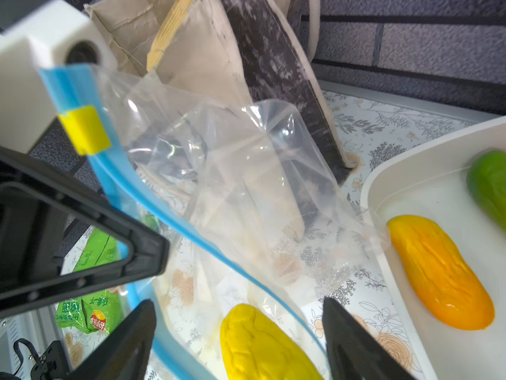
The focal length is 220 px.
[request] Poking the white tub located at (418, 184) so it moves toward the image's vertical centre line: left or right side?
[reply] right
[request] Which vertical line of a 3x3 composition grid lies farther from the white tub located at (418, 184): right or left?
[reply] left
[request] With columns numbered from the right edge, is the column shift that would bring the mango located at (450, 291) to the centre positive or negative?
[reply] positive
